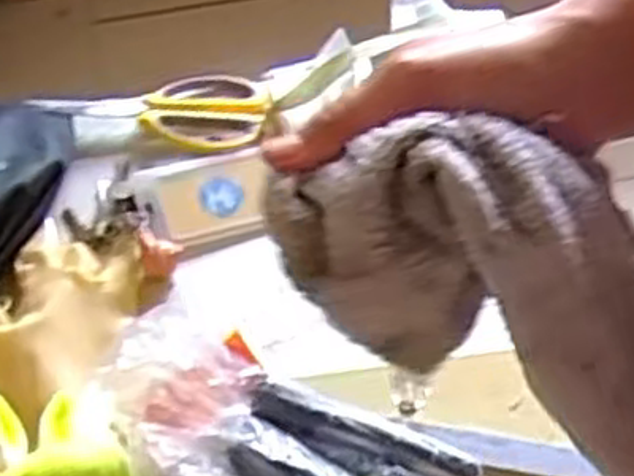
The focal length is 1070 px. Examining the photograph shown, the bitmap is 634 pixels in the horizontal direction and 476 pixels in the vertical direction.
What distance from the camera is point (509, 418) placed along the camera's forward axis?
672 mm

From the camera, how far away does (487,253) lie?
0.356 meters

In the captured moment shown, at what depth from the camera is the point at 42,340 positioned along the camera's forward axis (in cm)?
69.9

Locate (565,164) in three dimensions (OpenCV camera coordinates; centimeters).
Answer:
(8.4, -2.5, 36.7)

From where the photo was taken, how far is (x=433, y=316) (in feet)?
1.219

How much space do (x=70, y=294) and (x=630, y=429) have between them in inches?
16.63

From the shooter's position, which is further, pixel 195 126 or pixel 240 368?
pixel 195 126

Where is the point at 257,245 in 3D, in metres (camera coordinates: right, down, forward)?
(-0.043, 0.005, 0.775)

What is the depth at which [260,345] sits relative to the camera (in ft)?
2.377

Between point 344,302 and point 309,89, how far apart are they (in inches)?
19.05

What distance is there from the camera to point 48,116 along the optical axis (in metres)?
0.843

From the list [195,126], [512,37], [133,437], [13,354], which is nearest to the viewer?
[512,37]

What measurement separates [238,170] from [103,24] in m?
1.624

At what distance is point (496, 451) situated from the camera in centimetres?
64.2

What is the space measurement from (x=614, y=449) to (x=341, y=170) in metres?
0.160

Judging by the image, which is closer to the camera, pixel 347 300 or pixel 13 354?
pixel 347 300

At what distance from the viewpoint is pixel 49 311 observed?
0.705 metres

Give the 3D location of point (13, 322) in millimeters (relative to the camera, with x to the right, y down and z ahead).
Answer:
(-206, 58, 713)

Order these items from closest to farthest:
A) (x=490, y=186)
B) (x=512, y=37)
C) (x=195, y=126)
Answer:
(x=490, y=186)
(x=512, y=37)
(x=195, y=126)

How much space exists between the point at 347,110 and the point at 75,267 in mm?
431

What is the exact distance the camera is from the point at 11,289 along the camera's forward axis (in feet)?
2.471

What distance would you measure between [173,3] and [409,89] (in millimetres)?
2045

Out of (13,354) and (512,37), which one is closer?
(512,37)
